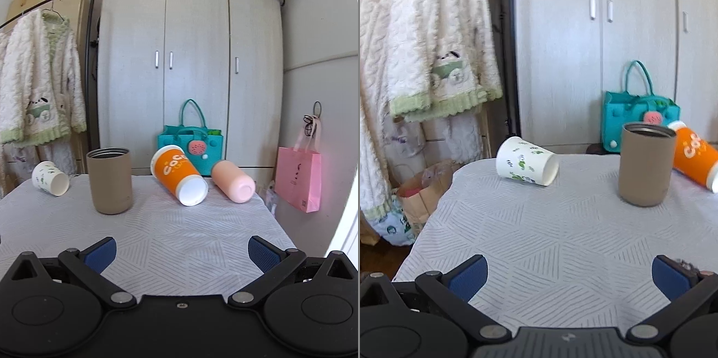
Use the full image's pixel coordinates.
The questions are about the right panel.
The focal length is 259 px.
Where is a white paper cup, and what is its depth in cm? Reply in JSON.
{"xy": [527, 161], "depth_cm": 37.7}
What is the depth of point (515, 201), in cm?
36.0
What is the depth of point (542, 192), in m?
0.386
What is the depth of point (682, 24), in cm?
86.5
